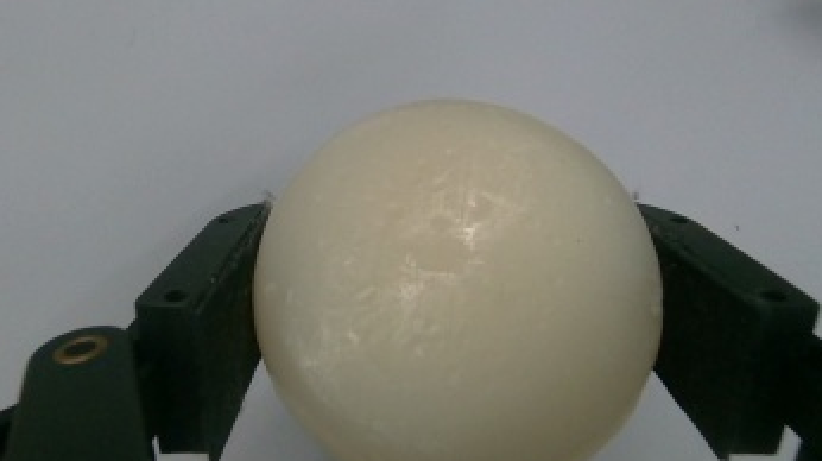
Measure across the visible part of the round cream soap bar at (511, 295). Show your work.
Physical size ≈ 5.7 cm
Edge pixels: (255, 295), (659, 295)
Apparent size = 659 - 255 = 404 px
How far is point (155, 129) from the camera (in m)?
0.179
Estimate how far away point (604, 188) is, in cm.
7.5
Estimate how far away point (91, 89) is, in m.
0.187
